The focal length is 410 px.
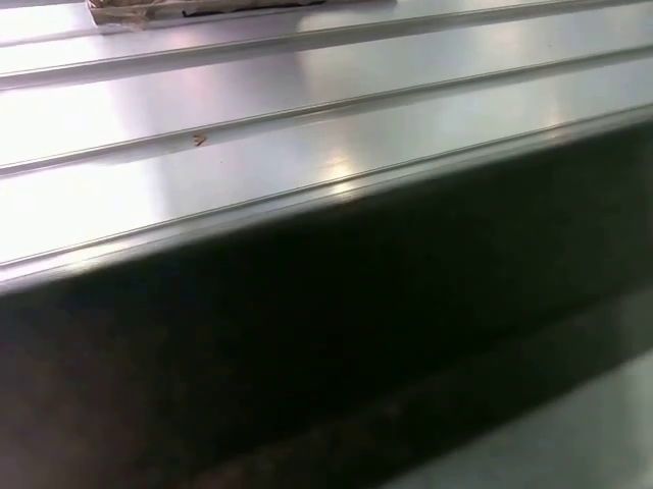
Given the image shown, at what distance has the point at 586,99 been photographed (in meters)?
0.249

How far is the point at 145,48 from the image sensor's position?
0.624 feet

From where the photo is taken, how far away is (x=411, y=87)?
224 mm

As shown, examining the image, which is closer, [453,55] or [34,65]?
[34,65]

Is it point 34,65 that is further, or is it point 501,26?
point 501,26

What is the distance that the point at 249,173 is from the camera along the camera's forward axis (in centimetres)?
19.3

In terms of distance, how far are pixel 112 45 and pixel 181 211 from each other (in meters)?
0.086

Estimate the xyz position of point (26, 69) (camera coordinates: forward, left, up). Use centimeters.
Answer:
(17.6, 13.1, 7.9)

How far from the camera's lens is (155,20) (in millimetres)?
192

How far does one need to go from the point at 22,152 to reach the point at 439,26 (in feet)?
0.733

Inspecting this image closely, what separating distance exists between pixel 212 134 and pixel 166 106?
2.4 cm

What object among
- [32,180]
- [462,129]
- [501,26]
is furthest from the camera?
[501,26]

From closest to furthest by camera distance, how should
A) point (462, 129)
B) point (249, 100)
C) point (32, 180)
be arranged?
point (32, 180), point (249, 100), point (462, 129)

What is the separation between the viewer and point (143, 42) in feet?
0.624

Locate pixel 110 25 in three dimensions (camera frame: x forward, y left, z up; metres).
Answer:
(0.187, 0.100, 0.105)

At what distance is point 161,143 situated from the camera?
188 millimetres

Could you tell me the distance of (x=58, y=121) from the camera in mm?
176

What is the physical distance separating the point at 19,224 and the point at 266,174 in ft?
0.346

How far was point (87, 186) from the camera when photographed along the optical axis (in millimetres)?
175

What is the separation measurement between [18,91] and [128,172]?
57 millimetres

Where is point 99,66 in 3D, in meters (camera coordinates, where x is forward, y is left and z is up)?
(0.184, 0.103, 0.084)

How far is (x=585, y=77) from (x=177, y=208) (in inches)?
10.19

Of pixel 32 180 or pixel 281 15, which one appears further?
pixel 281 15
